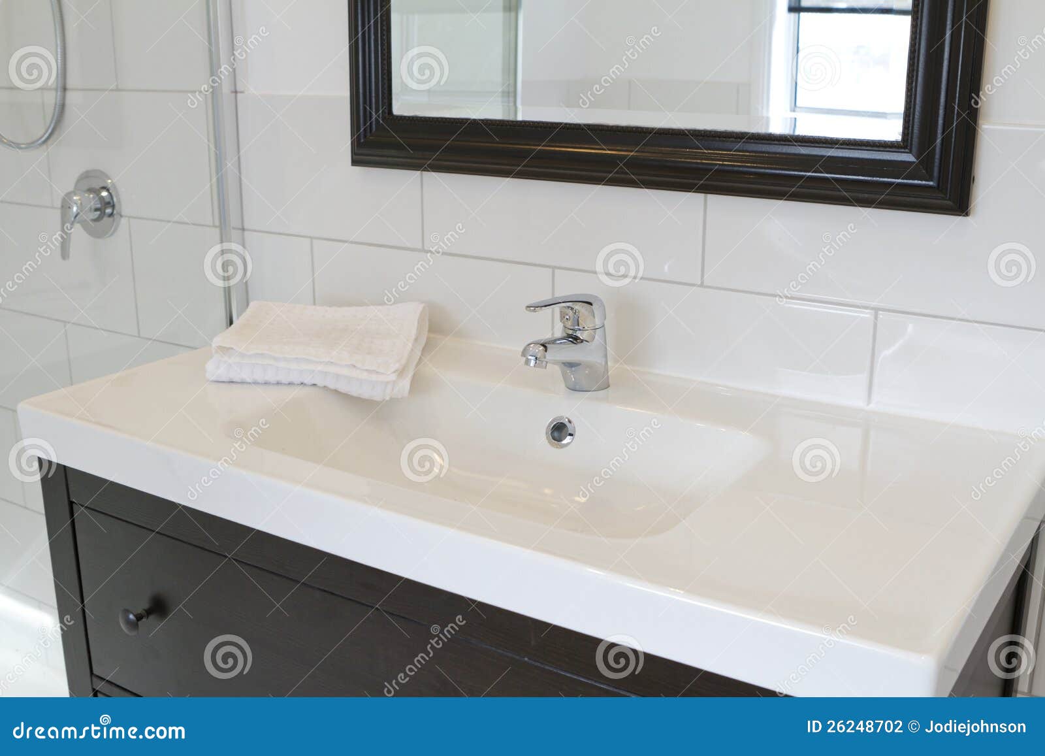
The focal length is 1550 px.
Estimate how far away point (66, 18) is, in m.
1.935
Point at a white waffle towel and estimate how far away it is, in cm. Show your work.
Location: (324, 348)
Edge pixels: (213, 348), (422, 346)
Size in pixels = √((422 − 213)² + (348 − 346)²) = 209 px
Physical size ≈ 25.5 cm
Distance from the camera = focal length × physical size / size in pixels = 1550 × 25.5 / 209 = 189.1 cm
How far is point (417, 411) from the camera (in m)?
1.907
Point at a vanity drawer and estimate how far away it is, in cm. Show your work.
Location: (266, 628)
Edge pixels: (83, 591), (614, 691)
Size in pixels = √((614 − 83)² + (691 − 591)²) = 540 px
Physical size ≈ 58.6 cm
Distance from the camera = focal length × physical size / size in pixels = 1550 × 58.6 / 540 = 168.2 cm
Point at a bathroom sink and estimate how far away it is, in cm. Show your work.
Location: (520, 454)
Edge pixels: (243, 421), (754, 466)
Size in pixels = √((754 − 243)² + (466 − 421)²) = 513 px
Physical size ≈ 59.5 cm
Distance from the camera = focal length × physical size / size in pixels = 1550 × 59.5 / 513 = 179.8 cm
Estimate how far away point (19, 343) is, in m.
2.002
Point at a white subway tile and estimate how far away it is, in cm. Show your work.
Location: (734, 337)
Edge pixels: (555, 293), (868, 365)
Size in pixels = √((868 − 555)² + (365 − 293)²) = 321 px
Physical size ≈ 38.0 cm
Distance from the camera = focal length × physical size / size in pixels = 1550 × 38.0 / 321 = 183.5 cm
